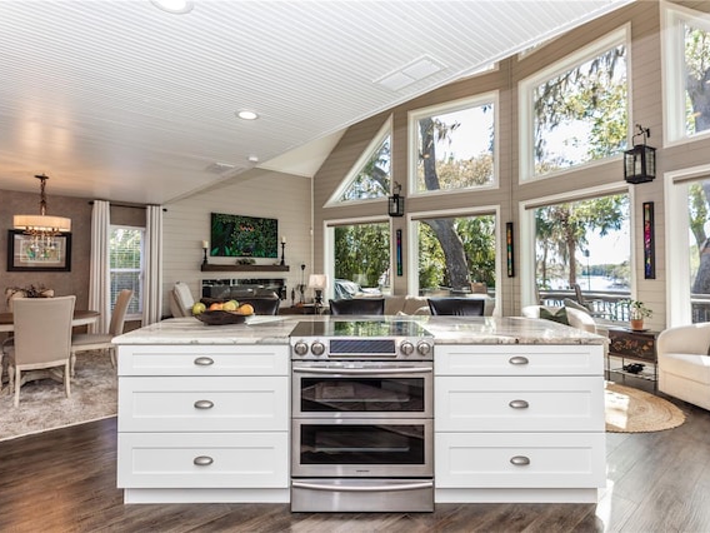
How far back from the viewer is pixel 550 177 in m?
5.79

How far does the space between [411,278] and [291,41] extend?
5711 millimetres

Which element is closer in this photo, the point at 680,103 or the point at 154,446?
the point at 154,446

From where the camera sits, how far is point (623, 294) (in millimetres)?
5174

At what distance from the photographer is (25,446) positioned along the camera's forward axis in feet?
9.84

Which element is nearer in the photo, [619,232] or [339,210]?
[619,232]

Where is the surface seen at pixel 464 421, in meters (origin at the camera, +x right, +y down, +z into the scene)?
(0.58, 0.82, 2.18)

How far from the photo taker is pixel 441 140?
24.0 ft

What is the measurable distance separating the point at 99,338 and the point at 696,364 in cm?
617

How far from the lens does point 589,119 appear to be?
17.9ft

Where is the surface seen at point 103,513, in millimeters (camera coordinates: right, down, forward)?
(-1306, 1282, 2160)

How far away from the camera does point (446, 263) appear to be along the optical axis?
7.30 m

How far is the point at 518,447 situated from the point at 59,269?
719 cm

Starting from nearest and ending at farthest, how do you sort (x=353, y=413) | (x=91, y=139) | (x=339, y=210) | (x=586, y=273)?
(x=353, y=413), (x=91, y=139), (x=586, y=273), (x=339, y=210)

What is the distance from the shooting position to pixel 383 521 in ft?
6.82

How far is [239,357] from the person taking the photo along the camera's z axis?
87.1 inches

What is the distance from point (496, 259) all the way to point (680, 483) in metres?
4.44

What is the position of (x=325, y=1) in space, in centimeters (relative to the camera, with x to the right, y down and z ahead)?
(-13, -121, 188)

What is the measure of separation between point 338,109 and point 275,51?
93cm

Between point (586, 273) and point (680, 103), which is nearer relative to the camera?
point (680, 103)

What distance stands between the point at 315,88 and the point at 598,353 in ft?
7.78

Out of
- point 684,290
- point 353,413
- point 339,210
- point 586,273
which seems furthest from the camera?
point 339,210

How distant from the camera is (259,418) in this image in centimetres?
220
